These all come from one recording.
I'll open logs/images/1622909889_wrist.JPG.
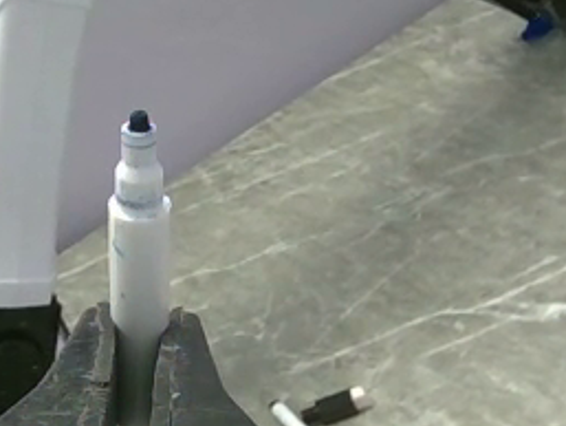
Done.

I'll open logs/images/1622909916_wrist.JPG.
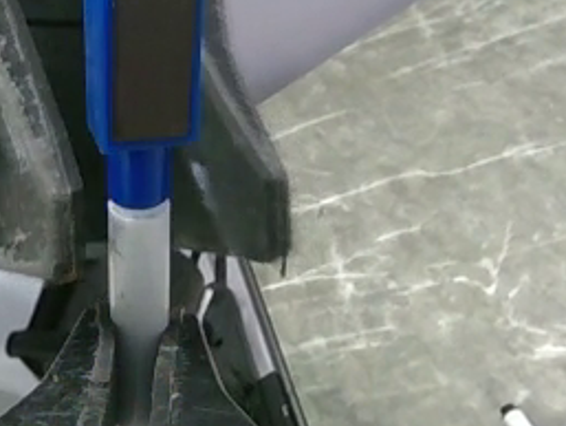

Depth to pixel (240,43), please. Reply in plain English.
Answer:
It's roughly 67.4 centimetres from the lens.
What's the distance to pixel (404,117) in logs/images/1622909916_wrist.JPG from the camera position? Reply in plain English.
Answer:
Looks like 57.9 centimetres.
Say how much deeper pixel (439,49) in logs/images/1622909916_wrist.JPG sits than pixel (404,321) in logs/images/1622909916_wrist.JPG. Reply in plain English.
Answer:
About 12.6 centimetres.
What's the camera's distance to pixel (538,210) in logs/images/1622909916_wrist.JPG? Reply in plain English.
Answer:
Roughly 48.2 centimetres from the viewpoint.
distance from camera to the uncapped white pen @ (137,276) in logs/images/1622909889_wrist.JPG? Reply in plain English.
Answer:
I'd say 12.6 centimetres.
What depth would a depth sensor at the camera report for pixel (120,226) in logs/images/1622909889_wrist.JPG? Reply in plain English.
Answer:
It's about 12.3 centimetres away.
